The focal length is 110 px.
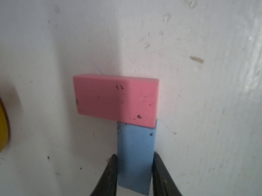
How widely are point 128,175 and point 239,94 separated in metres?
0.09

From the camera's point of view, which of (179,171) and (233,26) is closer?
(233,26)

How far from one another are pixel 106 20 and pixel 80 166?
142mm

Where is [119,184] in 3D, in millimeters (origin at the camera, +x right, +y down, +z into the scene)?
(-10, 68, 95)

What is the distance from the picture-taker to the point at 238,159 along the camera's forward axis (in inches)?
2.96

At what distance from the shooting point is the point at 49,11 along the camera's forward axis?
0.285ft

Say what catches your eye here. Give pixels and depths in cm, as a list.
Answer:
- pink crossbar block (116, 99): 7.4 cm
- blue block (135, 139): 7.9 cm

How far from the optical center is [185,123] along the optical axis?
7.9 centimetres

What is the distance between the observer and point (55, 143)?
132 mm

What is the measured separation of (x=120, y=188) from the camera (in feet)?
0.40

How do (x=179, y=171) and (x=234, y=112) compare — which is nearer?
(x=234, y=112)

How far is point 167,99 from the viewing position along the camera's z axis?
0.256 feet

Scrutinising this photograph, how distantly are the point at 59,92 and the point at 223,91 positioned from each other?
0.13m

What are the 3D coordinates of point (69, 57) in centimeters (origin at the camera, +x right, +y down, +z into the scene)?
(-5.0, -3.2, 9.3)

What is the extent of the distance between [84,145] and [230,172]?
128 mm

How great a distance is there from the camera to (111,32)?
0.251 feet

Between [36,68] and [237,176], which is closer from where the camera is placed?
[237,176]

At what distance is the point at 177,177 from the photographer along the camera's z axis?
0.10 metres
